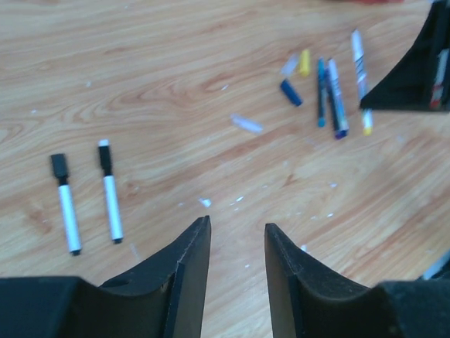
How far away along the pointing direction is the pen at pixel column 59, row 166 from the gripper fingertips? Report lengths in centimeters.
12.3 centimeters
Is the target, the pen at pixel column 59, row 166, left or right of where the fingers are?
left
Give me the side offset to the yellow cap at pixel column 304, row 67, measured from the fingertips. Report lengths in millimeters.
92 millimeters to the right
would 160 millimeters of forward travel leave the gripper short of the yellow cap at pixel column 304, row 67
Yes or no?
yes
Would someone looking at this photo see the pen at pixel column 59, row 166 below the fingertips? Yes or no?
no
